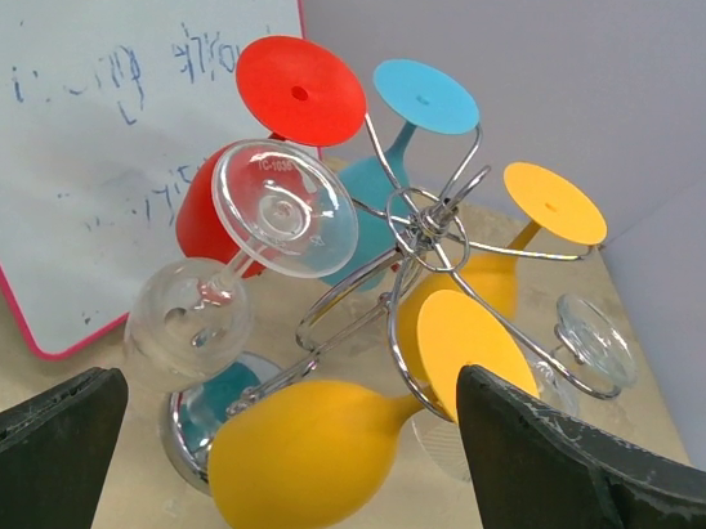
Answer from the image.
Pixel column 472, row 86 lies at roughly 31.0 in from the camera.
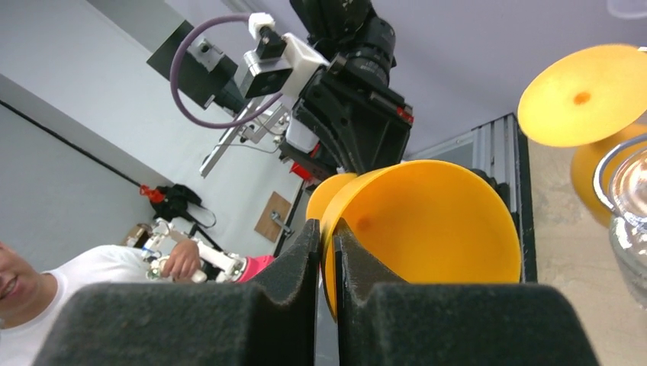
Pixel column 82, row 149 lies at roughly 93.6 in from the camera.
